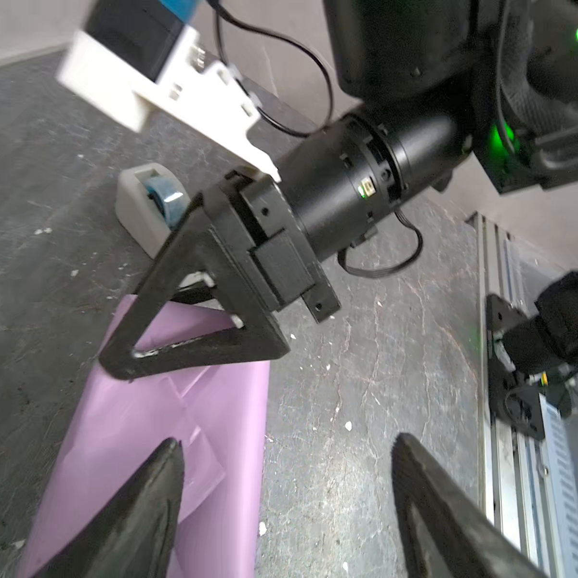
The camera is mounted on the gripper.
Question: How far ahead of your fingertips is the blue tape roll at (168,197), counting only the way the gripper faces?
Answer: about 24.3 centimeters

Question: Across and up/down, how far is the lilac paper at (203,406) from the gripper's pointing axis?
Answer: left 3.7 centimeters, then down 2.6 centimeters

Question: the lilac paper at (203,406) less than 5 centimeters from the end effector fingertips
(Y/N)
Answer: N

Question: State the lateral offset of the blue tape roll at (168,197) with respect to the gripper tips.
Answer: left 10.9 centimeters

